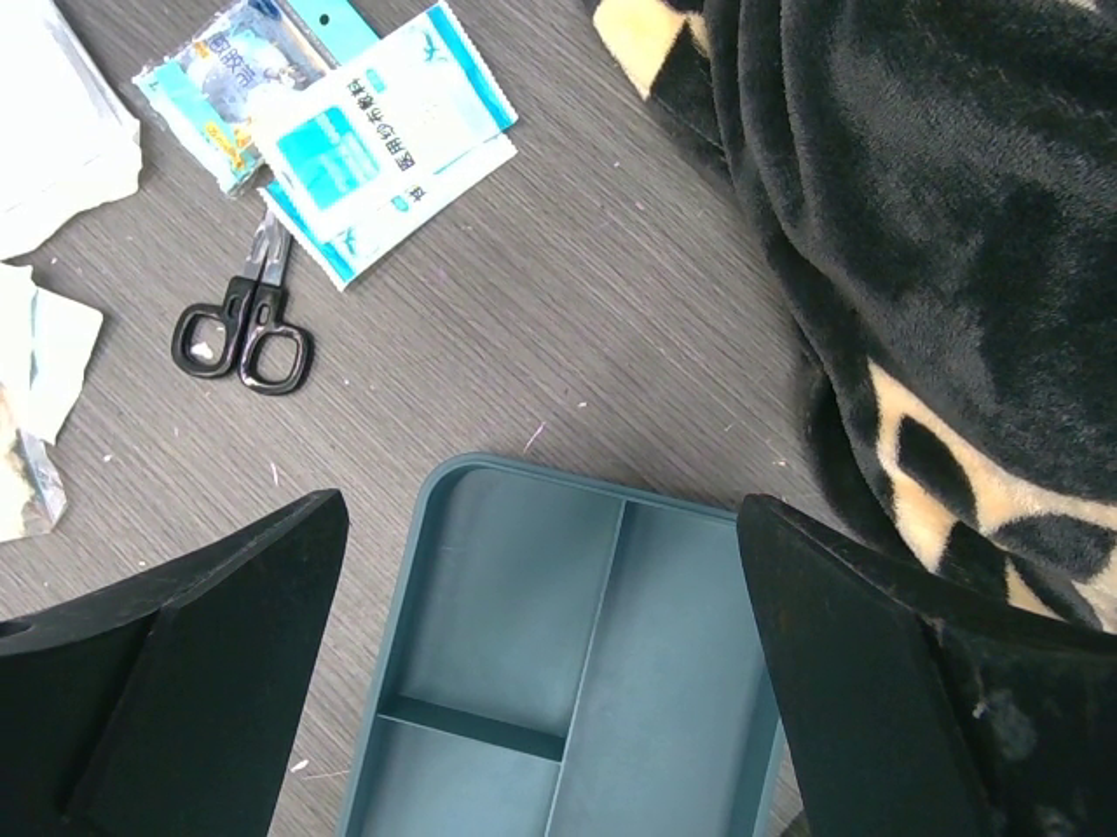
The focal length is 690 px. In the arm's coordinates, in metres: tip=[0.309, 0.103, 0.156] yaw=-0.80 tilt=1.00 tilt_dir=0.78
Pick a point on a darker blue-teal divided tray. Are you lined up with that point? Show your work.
Darker blue-teal divided tray: at (571, 687)
Going straight down, the gripper lands at: (548, 510)
Gap right in the image: about 0.010 m
Gap up in the image: about -0.073 m
Image right, in the arm's axes = (cos(yaw), sin(yaw)) = (cos(-0.80), sin(-0.80)) = (0.697, -0.717)
Image up, in the arm's axes = (-sin(yaw), cos(yaw)) = (0.717, 0.697)
Move = gap right * image right + gap up * image up = 0.010 * (0.697, -0.717) + (-0.073) * (0.717, 0.697) = (-0.045, -0.058) m
New position = tip + move = (0.309, 0.103) + (-0.045, -0.058) = (0.264, 0.045) m
Length of the move = sqrt((-0.045)^2 + (-0.058)^2) = 0.073 m
Lined up (within 0.02 m)? 0.073 >= 0.02, so no
